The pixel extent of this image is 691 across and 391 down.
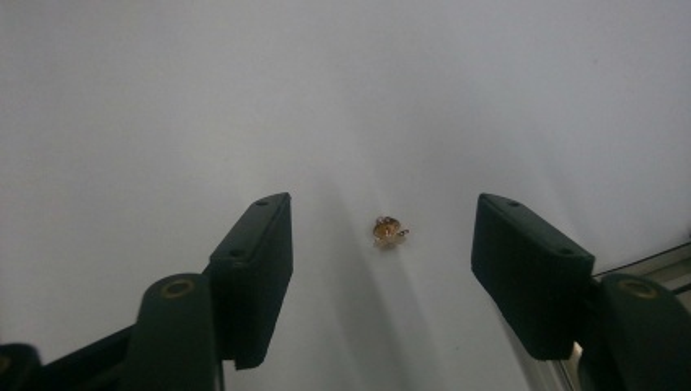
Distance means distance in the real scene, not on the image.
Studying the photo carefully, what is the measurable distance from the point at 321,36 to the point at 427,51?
4.9cm

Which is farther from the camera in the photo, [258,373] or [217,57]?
[217,57]

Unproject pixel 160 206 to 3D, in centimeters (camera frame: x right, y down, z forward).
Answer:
(-7.5, 0.4, 14.4)

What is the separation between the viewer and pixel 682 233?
14.8 centimetres

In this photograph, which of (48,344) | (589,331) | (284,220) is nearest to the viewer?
(589,331)

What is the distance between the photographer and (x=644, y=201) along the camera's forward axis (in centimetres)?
15.1

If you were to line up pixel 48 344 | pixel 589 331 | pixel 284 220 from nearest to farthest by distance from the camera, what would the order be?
1. pixel 589 331
2. pixel 284 220
3. pixel 48 344

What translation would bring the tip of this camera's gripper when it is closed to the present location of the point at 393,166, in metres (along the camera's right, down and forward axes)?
(0.012, -0.019, 0.039)

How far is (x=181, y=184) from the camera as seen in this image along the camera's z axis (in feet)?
0.48

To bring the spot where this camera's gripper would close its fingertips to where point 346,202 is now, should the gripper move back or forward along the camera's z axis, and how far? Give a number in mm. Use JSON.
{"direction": "forward", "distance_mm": 34}

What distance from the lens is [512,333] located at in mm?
138

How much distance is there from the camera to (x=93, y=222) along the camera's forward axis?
141 mm

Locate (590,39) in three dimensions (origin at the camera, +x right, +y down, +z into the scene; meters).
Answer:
(0.117, -0.074, 0.168)

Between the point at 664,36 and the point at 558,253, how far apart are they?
17.4 cm

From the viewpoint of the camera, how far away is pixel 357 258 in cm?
14.2

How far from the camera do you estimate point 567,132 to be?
0.515 ft

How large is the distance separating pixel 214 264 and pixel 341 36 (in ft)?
0.43

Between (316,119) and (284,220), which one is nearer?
(284,220)

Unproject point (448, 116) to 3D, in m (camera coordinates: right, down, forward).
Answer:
(0.046, -0.035, 0.157)

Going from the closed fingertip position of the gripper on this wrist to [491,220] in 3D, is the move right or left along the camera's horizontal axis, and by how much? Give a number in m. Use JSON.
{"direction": "right", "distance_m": 0.029}

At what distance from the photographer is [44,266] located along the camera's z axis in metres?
0.14

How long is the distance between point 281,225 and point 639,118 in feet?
0.56

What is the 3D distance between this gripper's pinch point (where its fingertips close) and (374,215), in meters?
0.03

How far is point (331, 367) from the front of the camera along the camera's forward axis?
0.436 ft

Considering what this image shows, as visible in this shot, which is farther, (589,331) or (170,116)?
(170,116)

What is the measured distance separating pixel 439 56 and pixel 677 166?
0.12 metres

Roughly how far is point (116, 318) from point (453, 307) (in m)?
0.13
